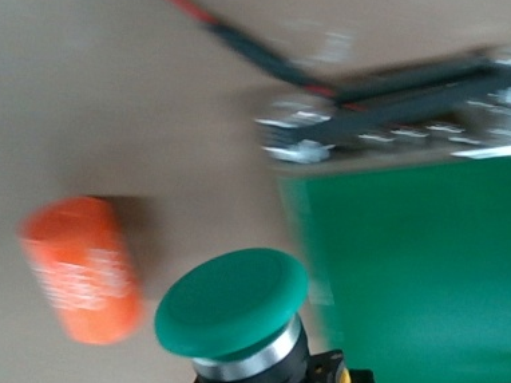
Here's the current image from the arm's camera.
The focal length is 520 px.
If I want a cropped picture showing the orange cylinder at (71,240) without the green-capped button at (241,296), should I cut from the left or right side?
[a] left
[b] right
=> b
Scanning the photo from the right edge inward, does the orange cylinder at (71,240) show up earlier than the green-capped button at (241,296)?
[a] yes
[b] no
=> b
